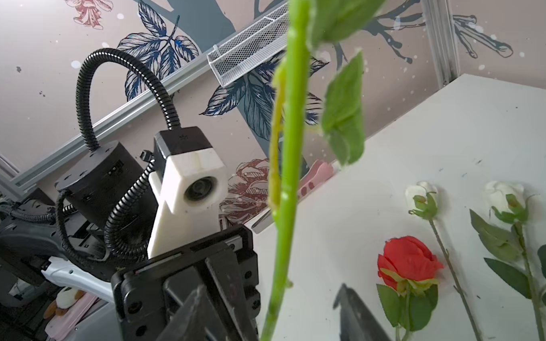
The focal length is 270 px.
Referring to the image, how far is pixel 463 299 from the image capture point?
1.210ft

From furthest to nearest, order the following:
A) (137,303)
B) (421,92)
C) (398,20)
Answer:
1. (421,92)
2. (398,20)
3. (137,303)

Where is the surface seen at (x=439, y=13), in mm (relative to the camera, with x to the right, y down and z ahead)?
(415, -370, 646)

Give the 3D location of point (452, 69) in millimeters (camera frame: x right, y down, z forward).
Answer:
(488, -259, 717)

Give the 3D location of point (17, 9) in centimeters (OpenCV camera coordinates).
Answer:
(-46.6, -27.7, 47.2)

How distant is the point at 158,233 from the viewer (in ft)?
0.61

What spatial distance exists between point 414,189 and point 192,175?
44.1cm

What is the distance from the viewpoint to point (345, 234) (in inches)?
21.07

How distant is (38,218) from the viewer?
357 mm

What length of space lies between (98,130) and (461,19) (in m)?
0.87

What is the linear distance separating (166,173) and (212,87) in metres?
0.51

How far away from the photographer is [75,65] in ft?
1.75

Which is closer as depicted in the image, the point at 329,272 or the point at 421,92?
the point at 329,272

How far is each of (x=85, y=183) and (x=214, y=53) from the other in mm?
417

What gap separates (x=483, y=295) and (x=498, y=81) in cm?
49.0

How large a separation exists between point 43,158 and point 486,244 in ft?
2.69

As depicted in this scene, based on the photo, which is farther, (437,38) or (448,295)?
(437,38)

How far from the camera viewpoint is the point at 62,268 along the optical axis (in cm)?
36.6

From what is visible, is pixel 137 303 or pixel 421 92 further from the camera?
pixel 421 92

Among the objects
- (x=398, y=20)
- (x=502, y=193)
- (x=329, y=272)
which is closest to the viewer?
(x=502, y=193)

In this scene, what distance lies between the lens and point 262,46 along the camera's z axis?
557mm

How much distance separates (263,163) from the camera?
73.9 centimetres

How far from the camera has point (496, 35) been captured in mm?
577
